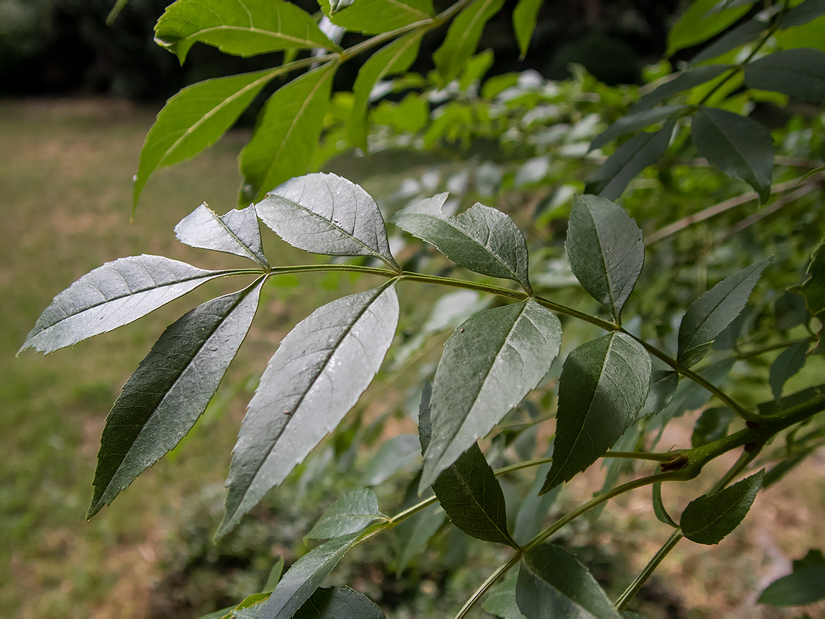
Depth reading at the pointed leaflet at pixel (308,391)?
18.0 cm

